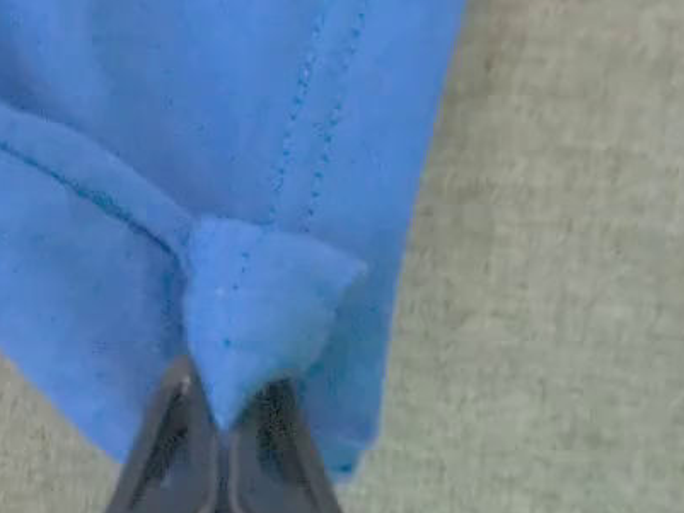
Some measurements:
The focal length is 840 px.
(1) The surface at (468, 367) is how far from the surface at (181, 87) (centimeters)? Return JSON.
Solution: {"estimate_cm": 6.0}
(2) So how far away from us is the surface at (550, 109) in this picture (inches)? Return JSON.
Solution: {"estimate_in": 4.9}
